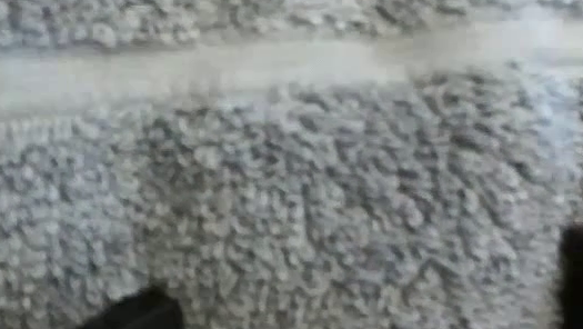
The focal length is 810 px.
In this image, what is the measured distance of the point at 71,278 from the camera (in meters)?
0.121

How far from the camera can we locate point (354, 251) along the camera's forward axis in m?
0.132

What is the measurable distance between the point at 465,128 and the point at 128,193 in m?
0.054

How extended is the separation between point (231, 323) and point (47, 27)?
54 millimetres

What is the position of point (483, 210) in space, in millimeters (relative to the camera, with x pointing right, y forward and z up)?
(30, 134, -7)

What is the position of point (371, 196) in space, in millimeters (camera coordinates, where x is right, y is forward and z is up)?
(12, 131, -5)

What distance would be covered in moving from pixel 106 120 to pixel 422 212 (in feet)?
0.171

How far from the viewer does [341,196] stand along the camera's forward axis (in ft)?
0.429

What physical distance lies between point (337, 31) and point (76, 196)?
1.90 inches

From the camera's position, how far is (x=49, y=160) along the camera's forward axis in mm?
119

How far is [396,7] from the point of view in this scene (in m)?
0.132

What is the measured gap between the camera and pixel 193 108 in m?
0.124

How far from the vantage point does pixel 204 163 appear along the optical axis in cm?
12.5

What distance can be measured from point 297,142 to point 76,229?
0.036 meters

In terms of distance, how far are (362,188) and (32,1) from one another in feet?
0.191

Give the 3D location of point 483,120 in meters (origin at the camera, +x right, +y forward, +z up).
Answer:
(0.030, 0.131, 0.007)

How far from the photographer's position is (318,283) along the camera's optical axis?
13.1 cm

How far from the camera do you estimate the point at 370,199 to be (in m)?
0.131
